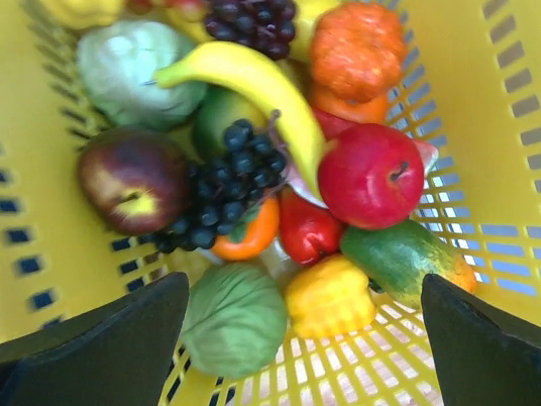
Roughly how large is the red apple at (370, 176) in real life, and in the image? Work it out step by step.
True size ~ 7.7 cm
Opposite edges: (318, 176), (423, 176)
Apparent size = 423 - 318 = 105 px
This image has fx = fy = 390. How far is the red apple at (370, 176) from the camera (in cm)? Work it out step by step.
Distance = focal length * true size / apparent size = 390 * 7.7 / 105 = 28.6 cm
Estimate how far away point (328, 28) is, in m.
0.30
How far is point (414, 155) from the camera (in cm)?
28.1
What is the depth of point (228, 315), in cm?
31.4
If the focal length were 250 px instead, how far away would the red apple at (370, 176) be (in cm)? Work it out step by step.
Distance = focal length * true size / apparent size = 250 * 7.7 / 105 = 18.3 cm
